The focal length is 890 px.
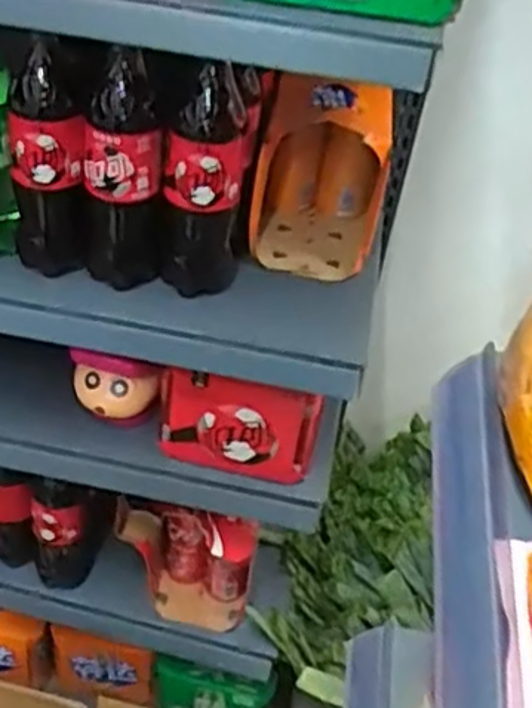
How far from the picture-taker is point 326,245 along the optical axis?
97.8 cm

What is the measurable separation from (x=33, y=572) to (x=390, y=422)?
22.89 inches

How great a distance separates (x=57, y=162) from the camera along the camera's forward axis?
78.4 centimetres

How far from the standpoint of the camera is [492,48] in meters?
1.088

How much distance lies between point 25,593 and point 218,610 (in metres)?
0.260

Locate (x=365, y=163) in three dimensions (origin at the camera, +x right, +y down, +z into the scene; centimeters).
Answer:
(10.4, -20.3, 98.4)

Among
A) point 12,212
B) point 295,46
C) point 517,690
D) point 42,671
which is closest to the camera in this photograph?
point 517,690

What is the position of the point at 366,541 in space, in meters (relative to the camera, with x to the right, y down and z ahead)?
(0.132, 0.251, 1.201)

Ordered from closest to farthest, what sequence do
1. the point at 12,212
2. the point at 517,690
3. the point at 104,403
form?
the point at 517,690 < the point at 12,212 < the point at 104,403

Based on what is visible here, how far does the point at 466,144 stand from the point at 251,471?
0.519 m

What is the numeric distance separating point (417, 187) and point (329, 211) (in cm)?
23.7

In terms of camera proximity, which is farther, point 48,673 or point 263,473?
point 48,673

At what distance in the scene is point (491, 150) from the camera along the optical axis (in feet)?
3.881

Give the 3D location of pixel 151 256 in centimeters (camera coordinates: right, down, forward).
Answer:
(-11.1, -9.3, 85.9)

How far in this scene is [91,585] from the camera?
1.141 metres

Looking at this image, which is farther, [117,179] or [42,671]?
[42,671]

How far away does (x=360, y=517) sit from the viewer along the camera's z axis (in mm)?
1229

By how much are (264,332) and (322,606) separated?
48.7 cm

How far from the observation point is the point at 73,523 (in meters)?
1.052

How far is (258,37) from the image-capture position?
2.052 ft

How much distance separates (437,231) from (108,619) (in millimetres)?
684

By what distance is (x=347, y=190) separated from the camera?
1.006 metres
